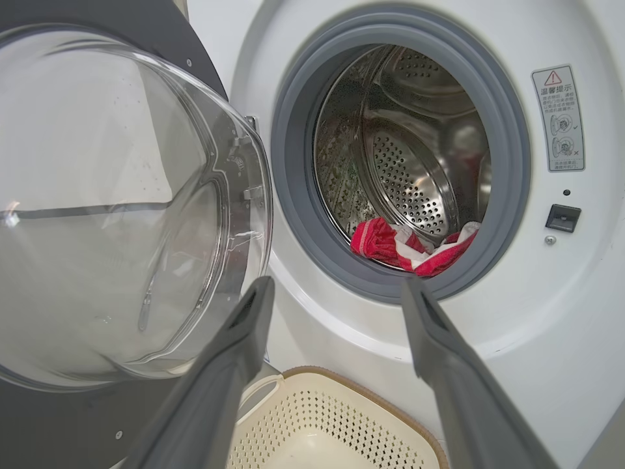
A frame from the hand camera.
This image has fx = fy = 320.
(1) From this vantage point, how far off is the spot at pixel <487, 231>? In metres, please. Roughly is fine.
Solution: 0.31 metres.
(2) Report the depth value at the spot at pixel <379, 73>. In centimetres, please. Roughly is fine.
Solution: Roughly 70 centimetres from the viewpoint.
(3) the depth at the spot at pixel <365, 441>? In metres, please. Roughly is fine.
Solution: Around 0.51 metres.
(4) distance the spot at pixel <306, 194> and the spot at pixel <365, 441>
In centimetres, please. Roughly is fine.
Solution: About 43 centimetres.
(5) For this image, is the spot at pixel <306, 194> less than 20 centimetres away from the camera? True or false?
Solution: false
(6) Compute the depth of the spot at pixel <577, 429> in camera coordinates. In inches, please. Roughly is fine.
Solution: Looks like 11 inches.
